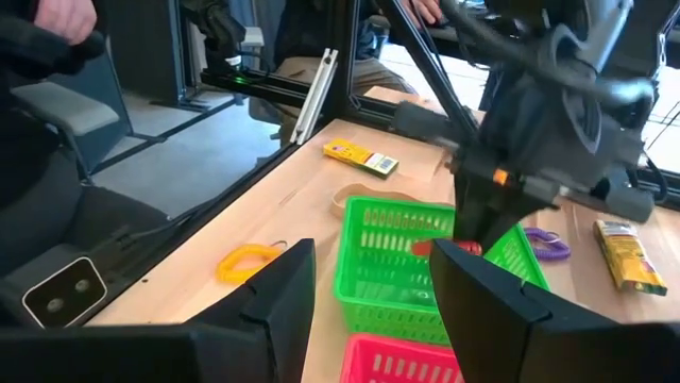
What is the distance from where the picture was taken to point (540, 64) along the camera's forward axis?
0.180 metres

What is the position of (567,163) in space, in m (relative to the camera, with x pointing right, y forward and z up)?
(0.121, 0.188, 0.015)

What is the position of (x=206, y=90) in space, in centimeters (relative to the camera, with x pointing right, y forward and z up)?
(-115.9, 282.6, 82.0)

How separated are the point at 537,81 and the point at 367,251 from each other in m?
0.202

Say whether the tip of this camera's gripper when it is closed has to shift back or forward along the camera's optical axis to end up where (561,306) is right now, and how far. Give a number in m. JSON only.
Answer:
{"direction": "back", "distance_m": 0.046}

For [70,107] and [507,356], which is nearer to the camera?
[507,356]

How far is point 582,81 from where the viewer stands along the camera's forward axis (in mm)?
175

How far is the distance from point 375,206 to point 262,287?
0.245 meters

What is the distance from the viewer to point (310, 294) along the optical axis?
0.093 metres

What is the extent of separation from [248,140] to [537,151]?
2.170 metres

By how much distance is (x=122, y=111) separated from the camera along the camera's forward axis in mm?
2065

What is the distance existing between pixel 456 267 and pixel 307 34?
1.322 meters

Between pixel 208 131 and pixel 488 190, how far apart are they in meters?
2.315

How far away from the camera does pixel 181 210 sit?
162.4 cm

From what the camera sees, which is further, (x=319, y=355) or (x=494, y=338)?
(x=319, y=355)

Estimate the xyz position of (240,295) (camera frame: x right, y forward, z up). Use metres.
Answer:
(-0.021, 0.068, -0.021)

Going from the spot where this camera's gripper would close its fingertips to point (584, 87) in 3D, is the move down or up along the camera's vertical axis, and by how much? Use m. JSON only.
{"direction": "up", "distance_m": 0.071}

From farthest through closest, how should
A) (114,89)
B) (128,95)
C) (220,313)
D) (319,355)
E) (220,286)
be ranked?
(128,95), (114,89), (220,286), (319,355), (220,313)

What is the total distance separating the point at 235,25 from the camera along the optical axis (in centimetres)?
60.0

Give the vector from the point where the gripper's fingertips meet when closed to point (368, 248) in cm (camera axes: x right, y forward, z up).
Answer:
(0.9, 21.9, -3.6)

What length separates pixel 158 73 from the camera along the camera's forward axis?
257.4 centimetres

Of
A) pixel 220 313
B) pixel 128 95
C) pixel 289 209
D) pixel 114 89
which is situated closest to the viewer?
pixel 220 313

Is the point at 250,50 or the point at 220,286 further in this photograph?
the point at 250,50

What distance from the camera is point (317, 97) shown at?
1.659 feet

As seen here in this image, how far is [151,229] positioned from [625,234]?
0.465 meters

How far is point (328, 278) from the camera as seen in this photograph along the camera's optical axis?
306mm

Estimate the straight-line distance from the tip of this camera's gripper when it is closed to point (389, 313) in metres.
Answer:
0.135
